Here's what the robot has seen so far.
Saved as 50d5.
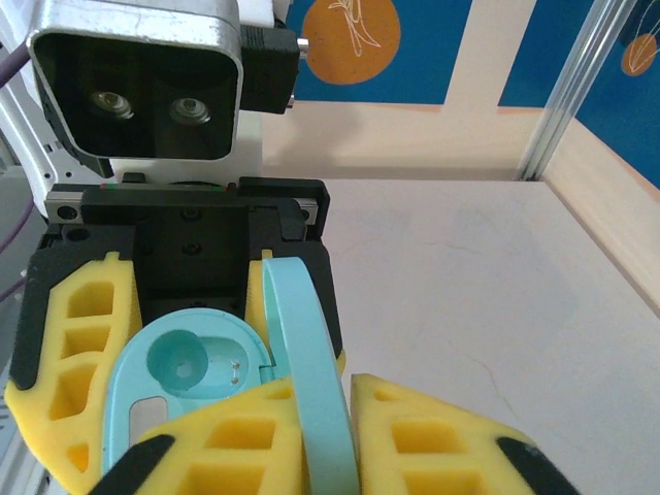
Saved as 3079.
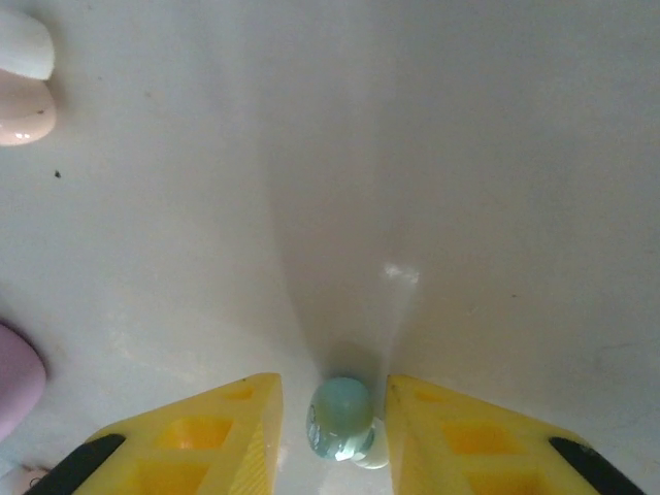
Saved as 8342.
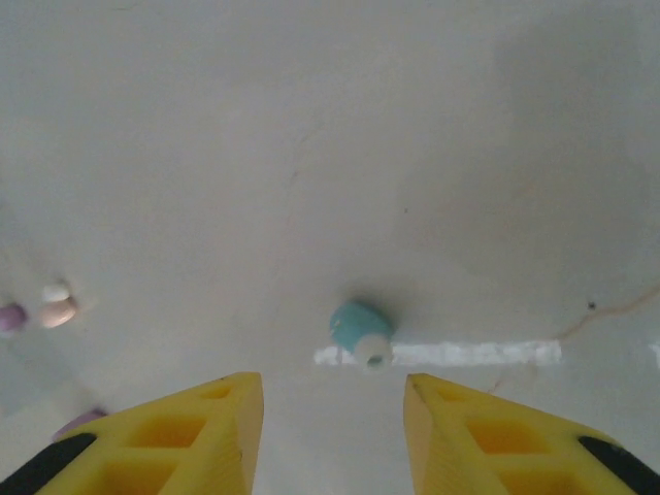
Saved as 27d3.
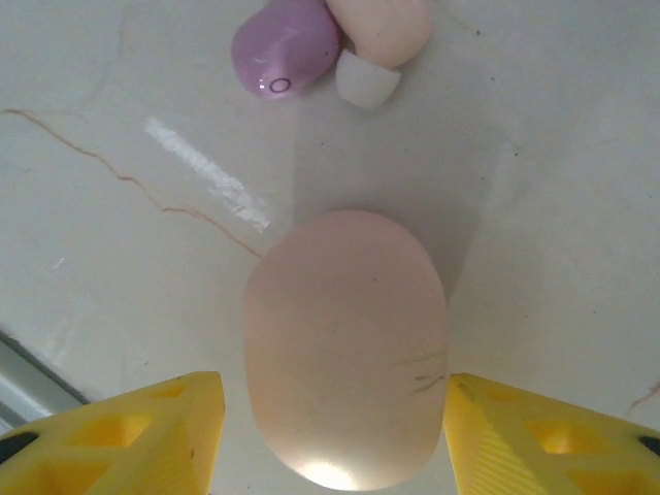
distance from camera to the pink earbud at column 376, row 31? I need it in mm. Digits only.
72

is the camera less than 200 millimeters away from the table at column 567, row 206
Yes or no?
yes

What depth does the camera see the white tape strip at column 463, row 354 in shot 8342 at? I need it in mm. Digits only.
130

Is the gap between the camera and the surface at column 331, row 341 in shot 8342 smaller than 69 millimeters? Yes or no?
no

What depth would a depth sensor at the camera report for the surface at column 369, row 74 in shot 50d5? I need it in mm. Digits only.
697

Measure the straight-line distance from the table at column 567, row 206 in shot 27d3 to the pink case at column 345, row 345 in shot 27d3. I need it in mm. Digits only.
55

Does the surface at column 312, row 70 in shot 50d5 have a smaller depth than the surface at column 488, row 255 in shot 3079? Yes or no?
no

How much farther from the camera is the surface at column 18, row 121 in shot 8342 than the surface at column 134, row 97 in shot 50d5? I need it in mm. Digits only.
98

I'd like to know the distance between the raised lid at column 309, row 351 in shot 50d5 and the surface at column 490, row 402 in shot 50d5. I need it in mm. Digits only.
467

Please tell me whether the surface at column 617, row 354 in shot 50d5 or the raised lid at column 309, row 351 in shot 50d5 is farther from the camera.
surface at column 617, row 354 in shot 50d5

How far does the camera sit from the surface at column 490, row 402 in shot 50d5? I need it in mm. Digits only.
467

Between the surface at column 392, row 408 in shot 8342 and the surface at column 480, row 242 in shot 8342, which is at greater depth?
surface at column 392, row 408 in shot 8342

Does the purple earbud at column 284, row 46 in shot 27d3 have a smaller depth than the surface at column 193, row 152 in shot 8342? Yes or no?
yes

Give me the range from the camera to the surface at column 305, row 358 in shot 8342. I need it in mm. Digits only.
161

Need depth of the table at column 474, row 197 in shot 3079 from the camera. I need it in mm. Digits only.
68

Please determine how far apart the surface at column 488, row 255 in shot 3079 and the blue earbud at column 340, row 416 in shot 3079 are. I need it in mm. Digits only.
46

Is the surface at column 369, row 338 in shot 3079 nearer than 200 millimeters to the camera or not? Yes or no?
yes

